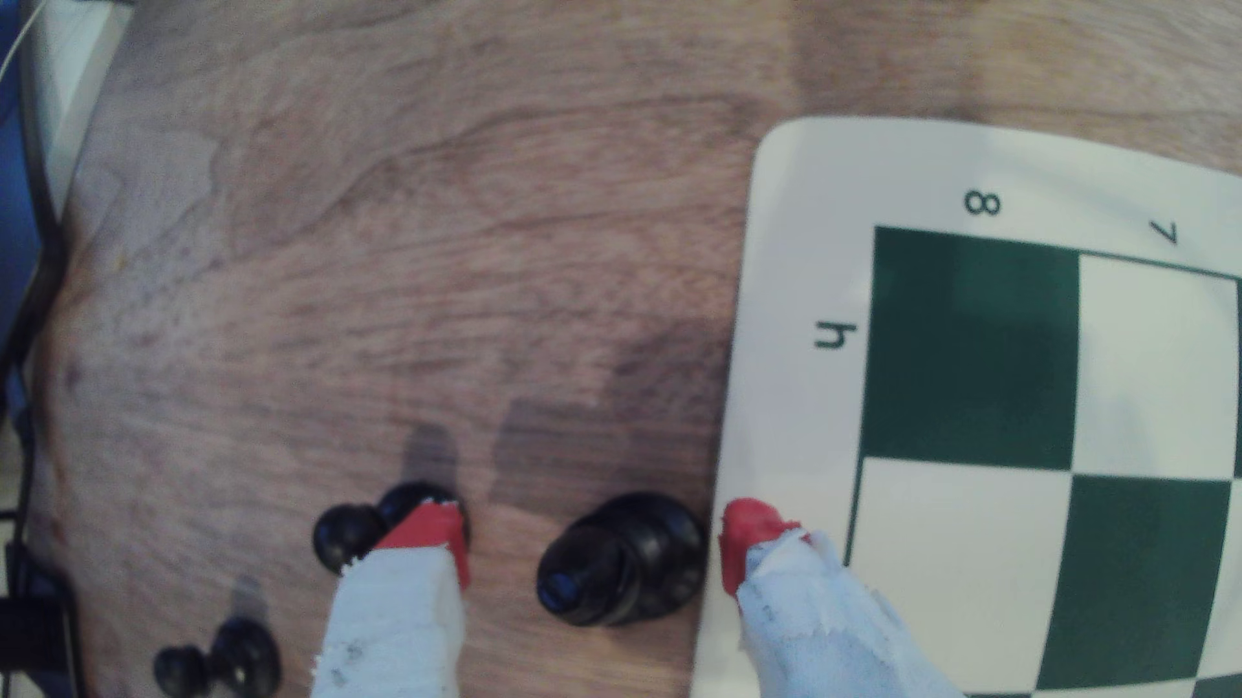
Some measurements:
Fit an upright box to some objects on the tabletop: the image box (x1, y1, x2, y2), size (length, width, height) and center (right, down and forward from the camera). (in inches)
- black chess piece: [536, 492, 708, 626], [0.7, 0.7, 1.3], [0.1, 1.2, 4.4] in

